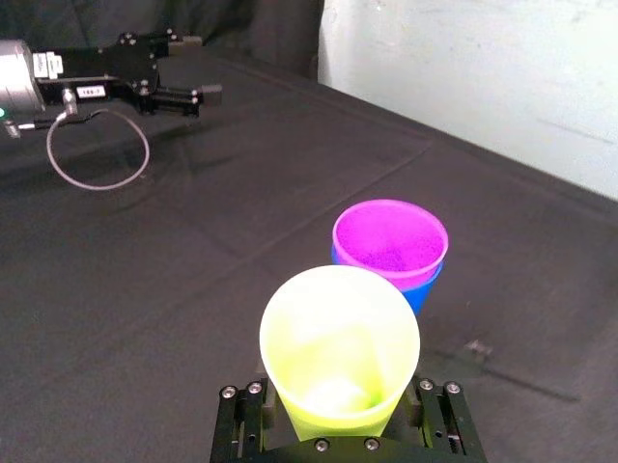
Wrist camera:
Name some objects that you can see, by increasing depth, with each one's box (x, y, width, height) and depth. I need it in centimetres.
1. blue cup: [331, 247, 112, 68]; 20.9 cm
2. purple cup: [332, 200, 116, 91]; 24.9 cm

